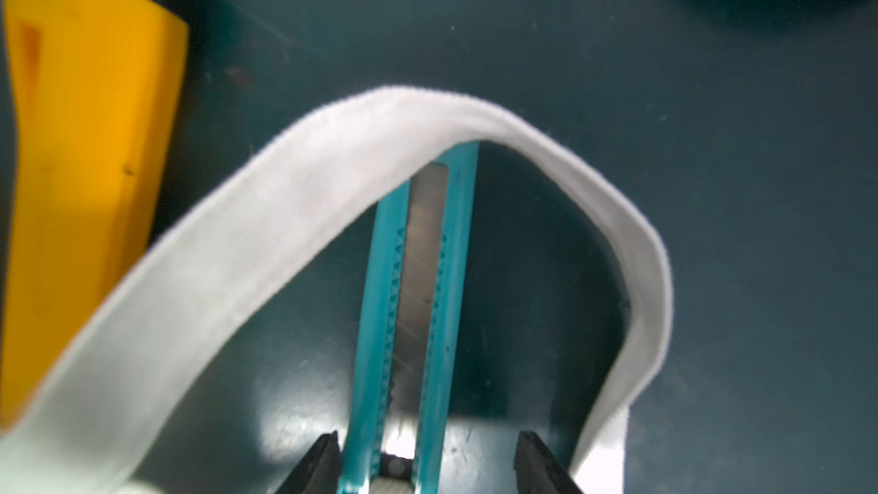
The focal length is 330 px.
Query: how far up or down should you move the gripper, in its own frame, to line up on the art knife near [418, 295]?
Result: up by 0.037 m
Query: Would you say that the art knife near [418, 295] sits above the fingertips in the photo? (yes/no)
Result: yes
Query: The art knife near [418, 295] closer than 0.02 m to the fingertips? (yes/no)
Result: no
